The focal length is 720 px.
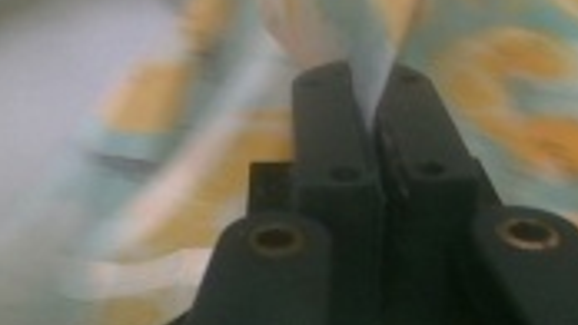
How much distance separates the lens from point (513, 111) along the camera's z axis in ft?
0.655

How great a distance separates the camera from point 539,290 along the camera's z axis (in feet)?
0.211

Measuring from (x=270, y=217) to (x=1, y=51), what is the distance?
16.8 cm

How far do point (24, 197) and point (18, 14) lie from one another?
55 mm

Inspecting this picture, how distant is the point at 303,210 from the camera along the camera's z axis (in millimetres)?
79

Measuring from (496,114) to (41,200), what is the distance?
0.124m

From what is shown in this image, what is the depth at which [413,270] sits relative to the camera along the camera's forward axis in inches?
3.17

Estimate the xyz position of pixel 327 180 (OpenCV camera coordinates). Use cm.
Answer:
(0.4, 0.2, 7.9)

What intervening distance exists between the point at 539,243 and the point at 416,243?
0.013 meters

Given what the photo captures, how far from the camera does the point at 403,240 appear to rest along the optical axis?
0.080 meters

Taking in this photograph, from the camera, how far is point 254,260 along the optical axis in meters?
0.069

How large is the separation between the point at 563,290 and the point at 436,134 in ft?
0.091

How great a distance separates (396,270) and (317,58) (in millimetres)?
47

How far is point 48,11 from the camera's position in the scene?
211 mm

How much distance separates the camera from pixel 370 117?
9.5 centimetres

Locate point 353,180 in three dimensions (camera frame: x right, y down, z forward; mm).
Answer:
(7, 2, 81)

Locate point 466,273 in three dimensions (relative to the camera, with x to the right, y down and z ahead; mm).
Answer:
(18, 11, 74)

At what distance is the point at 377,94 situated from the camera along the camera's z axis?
9.8 cm
